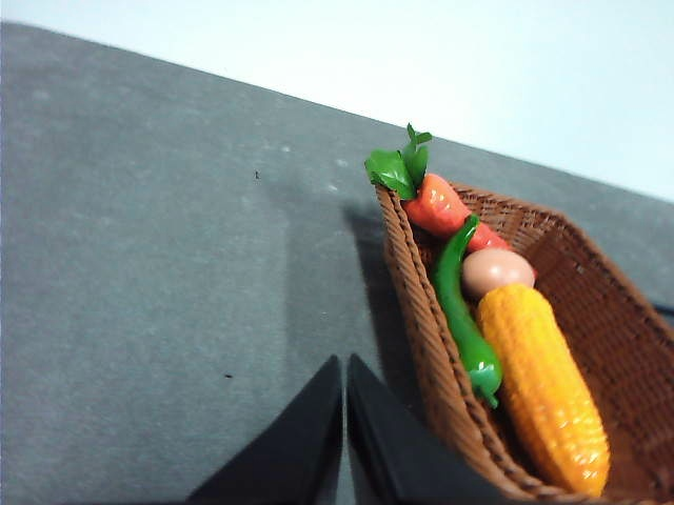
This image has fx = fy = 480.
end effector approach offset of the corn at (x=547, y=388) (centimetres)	11
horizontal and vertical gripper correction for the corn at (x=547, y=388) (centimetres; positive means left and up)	-11, -9
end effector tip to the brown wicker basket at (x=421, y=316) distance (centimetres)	14
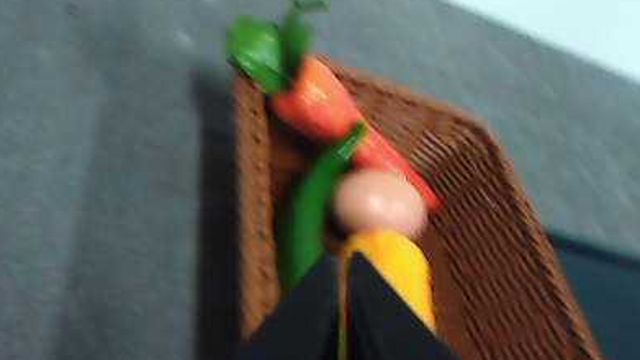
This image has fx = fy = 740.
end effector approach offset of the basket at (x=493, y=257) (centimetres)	28
